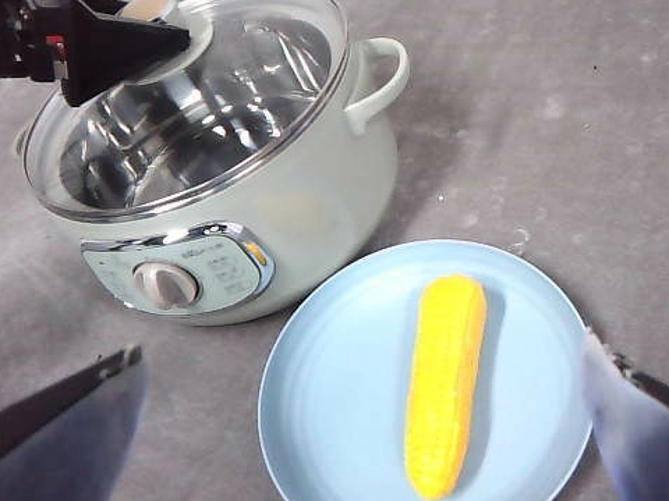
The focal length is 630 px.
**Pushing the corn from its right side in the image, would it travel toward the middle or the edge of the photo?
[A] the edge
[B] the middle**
B

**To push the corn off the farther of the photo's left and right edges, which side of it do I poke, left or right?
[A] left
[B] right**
B

